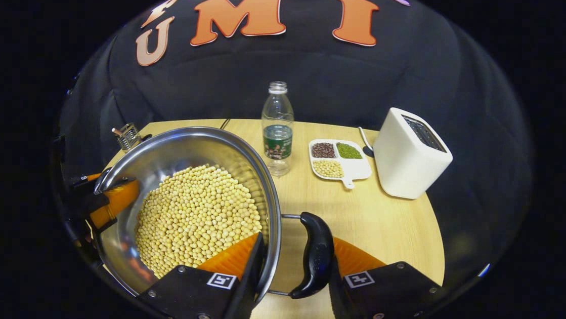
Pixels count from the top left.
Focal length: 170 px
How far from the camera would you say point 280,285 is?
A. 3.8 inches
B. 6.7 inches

B.

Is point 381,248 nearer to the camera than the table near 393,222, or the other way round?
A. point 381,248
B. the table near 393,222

A.

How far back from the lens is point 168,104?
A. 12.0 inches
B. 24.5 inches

B.

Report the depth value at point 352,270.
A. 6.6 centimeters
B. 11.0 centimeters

A.

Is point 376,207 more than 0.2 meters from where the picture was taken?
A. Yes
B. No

A.

